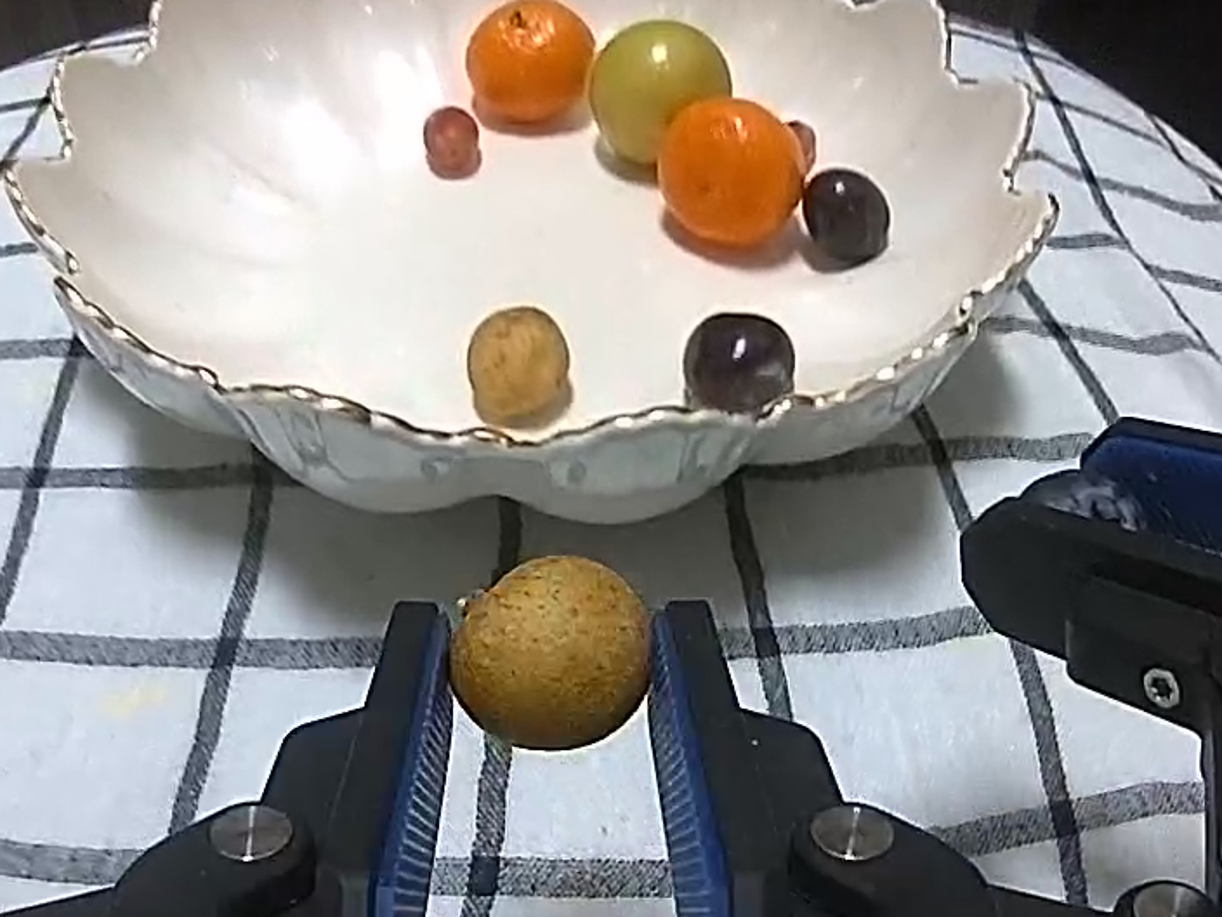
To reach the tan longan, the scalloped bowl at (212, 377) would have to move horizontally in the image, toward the right.
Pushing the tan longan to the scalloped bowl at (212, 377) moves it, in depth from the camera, farther
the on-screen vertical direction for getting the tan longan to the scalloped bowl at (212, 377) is up
